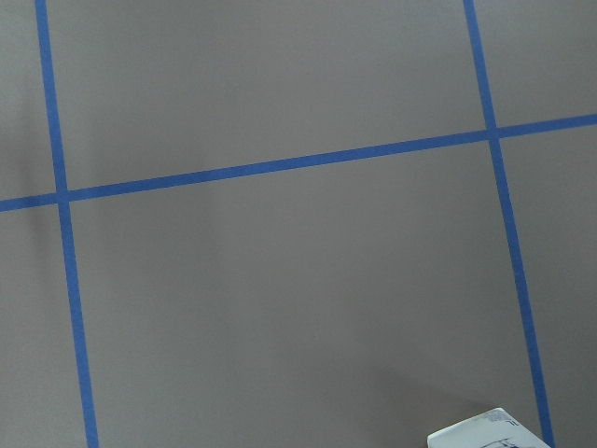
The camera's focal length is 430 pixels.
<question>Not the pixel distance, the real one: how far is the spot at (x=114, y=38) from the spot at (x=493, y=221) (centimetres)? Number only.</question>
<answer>38.9</answer>
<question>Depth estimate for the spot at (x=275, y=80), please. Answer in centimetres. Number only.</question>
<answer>40.2</answer>
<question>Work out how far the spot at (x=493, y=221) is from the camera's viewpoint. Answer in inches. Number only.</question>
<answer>15.7</answer>
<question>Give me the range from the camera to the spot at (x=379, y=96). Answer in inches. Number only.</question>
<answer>15.9</answer>
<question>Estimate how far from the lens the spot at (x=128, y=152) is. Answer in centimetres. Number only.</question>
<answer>39.5</answer>
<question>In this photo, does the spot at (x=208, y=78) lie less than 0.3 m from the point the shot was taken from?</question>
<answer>Nope.</answer>
